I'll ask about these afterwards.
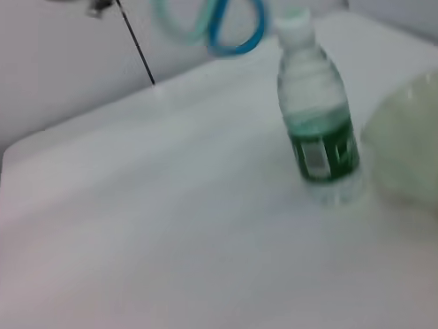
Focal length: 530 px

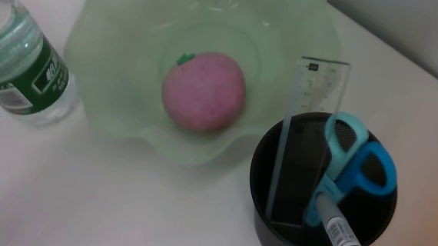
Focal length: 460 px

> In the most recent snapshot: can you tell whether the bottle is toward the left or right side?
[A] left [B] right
A
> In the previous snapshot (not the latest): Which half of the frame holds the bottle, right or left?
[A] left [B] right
B
